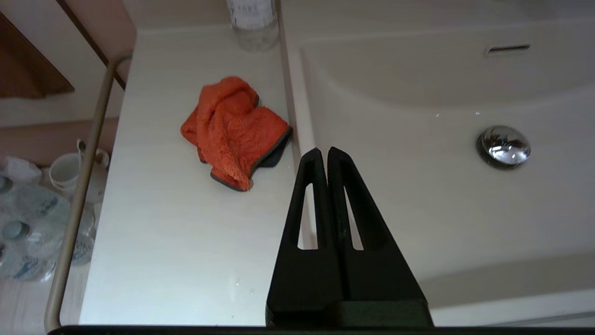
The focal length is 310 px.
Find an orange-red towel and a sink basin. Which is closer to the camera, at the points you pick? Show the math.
Orange-red towel: pixel (238, 133), depth: about 32.8 cm
Sink basin: pixel (407, 91), depth: about 45.1 cm
Comparison: 32.8 < 45.1
Answer: orange-red towel
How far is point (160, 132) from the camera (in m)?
0.385
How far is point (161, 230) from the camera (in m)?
0.324
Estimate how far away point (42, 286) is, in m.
0.689
